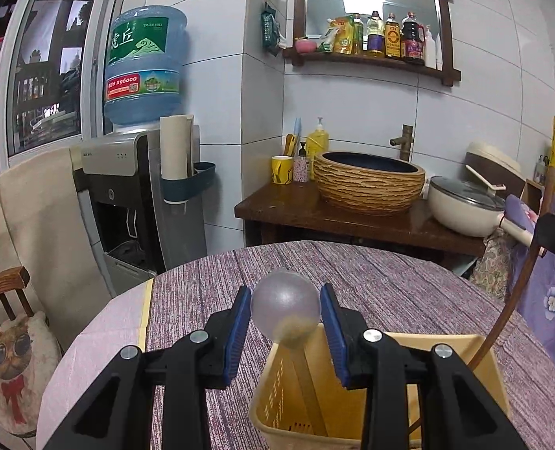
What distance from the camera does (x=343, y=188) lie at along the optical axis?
65.4 cm

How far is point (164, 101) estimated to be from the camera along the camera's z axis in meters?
0.584

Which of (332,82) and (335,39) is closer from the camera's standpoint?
(335,39)

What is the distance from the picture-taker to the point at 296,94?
3.124 feet

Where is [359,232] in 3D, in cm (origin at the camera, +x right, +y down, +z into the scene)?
(22.2, 1.9, 62.7)

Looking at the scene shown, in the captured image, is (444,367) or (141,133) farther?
(141,133)

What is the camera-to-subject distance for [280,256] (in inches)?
18.46

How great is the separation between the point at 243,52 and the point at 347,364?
78.0cm

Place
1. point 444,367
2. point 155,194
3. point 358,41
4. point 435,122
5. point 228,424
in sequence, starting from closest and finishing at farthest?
point 444,367
point 228,424
point 155,194
point 358,41
point 435,122

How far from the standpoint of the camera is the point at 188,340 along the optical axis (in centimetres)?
7.3

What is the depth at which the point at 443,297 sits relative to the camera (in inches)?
13.57

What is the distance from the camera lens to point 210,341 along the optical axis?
0.075m

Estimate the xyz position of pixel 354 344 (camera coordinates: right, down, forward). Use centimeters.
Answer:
(2.6, 4.1, 7.3)

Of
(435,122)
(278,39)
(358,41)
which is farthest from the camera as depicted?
(435,122)

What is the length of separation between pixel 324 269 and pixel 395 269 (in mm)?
148

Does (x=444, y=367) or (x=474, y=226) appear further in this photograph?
(x=474, y=226)

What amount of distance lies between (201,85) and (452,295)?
0.882 meters

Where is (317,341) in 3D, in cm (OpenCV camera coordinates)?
(2.4, 7.0, 13.1)

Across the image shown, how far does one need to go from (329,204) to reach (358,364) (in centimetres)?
70.9

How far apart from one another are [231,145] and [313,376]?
70.2 cm

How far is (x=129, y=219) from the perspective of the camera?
0.633 metres

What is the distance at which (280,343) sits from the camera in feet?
0.380

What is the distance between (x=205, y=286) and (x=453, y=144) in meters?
1.081
